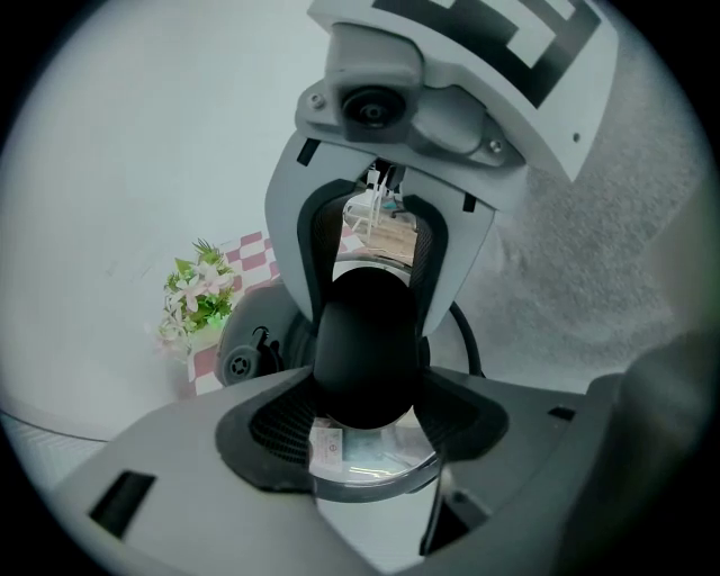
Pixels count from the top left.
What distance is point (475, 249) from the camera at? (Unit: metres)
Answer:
Around 0.070 metres.
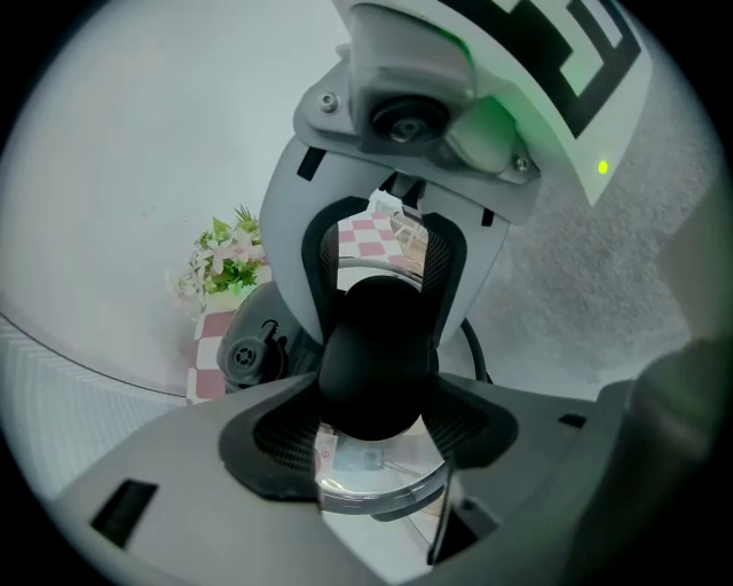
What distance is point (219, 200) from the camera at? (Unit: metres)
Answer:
Around 0.453 metres.
